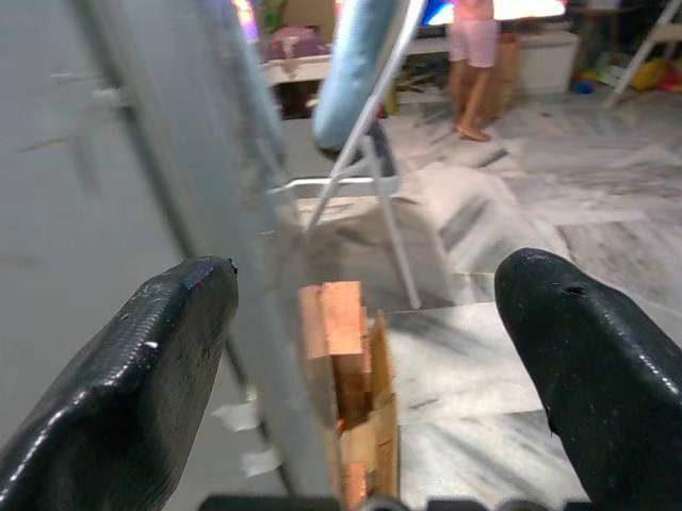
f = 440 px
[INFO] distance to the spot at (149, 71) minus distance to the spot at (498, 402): -75.6 cm
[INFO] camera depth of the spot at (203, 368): 8.1 cm
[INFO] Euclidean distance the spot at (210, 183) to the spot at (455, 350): 93.9 cm
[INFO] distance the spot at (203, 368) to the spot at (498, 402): 97.6 cm
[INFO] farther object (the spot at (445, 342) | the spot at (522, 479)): the spot at (445, 342)
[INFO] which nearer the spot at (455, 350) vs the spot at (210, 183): the spot at (210, 183)
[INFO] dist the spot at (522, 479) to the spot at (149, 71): 90.8 cm
